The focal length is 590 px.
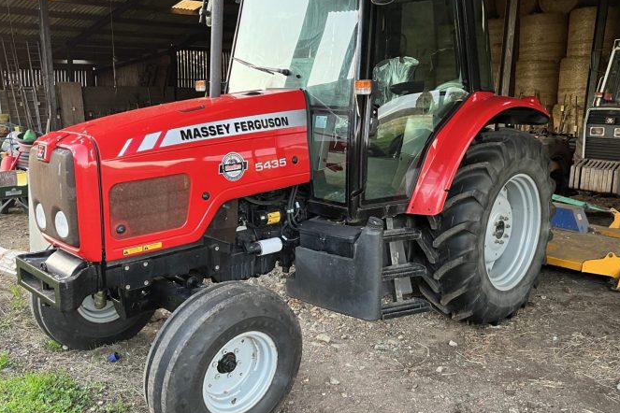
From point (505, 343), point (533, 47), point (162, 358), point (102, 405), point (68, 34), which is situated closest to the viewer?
point (162, 358)

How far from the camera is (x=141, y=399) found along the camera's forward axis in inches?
107

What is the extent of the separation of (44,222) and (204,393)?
992 millimetres

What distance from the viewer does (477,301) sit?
316cm

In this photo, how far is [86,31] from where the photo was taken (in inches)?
565

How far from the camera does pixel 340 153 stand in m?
2.82

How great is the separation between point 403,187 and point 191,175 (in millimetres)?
1136

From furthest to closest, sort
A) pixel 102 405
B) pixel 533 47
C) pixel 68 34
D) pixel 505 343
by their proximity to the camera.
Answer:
1. pixel 68 34
2. pixel 533 47
3. pixel 505 343
4. pixel 102 405

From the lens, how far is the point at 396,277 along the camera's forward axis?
2.96 metres

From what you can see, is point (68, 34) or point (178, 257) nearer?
point (178, 257)

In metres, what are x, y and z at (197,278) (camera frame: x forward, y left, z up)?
(2.73, 0.51, -0.33)

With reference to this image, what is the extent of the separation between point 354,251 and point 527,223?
142cm

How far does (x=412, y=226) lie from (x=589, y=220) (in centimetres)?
297

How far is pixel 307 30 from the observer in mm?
2878

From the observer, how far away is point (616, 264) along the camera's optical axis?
3802 millimetres

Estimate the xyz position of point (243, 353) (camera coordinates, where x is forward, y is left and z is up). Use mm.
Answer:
(2429, 269, -597)

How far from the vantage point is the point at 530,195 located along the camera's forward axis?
3.58 meters

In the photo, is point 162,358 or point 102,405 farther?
point 102,405

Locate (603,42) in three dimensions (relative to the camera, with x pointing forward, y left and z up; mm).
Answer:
(9400, -4744, 2651)

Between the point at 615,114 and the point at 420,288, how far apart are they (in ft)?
12.8

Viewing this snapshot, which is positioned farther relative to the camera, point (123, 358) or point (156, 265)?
point (123, 358)

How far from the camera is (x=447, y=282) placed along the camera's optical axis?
3.11 meters

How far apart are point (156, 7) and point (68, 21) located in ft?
6.65
